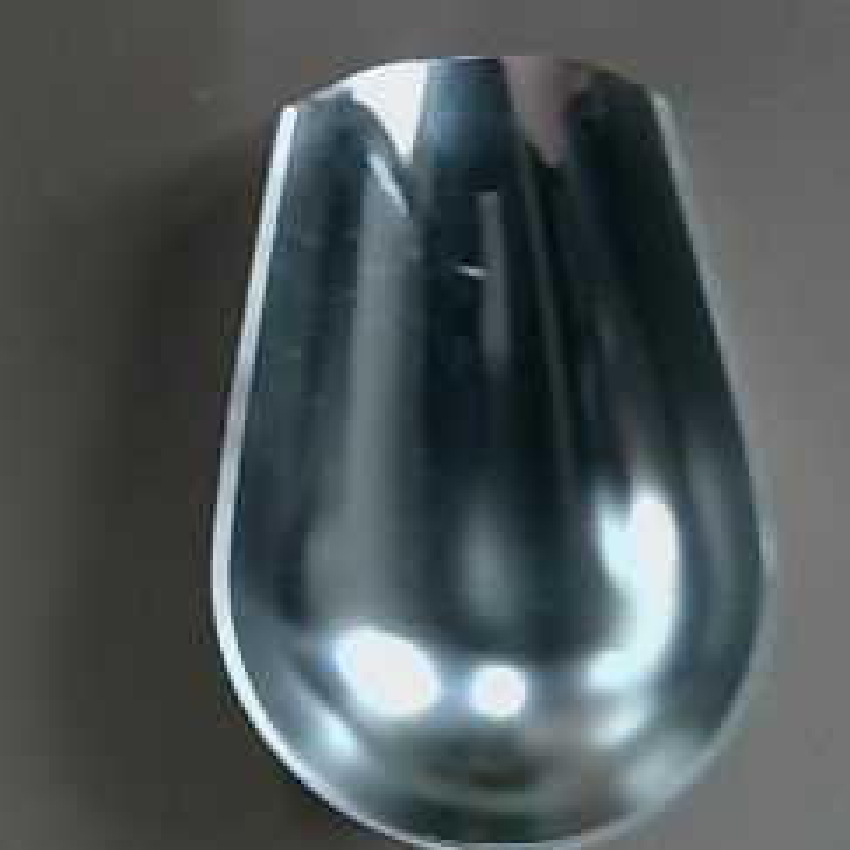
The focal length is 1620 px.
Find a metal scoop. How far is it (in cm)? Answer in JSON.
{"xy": [498, 564], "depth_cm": 30.8}
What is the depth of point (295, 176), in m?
0.30
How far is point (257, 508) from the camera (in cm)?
29.9
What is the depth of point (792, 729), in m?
0.33
